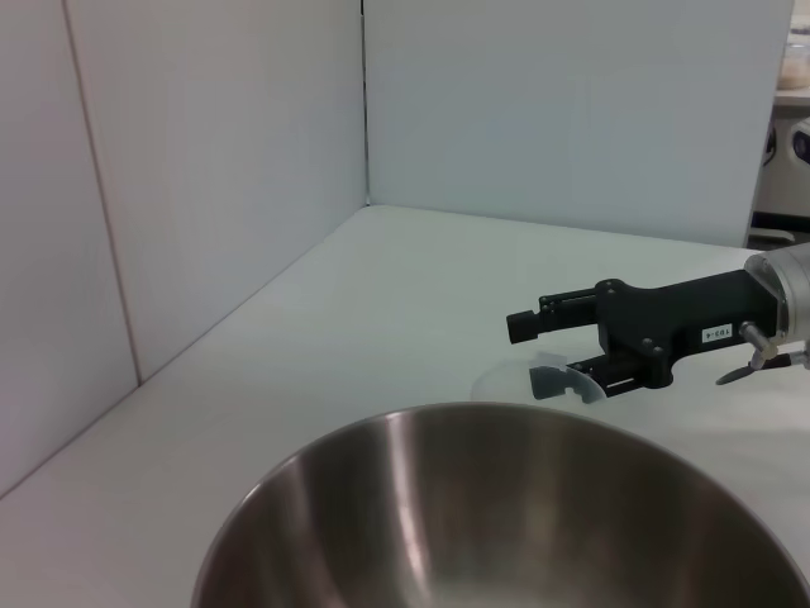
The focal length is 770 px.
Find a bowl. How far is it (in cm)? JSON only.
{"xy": [462, 506], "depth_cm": 38.9}
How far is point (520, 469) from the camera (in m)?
0.386
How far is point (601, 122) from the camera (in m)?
0.753
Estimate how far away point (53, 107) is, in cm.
44.5
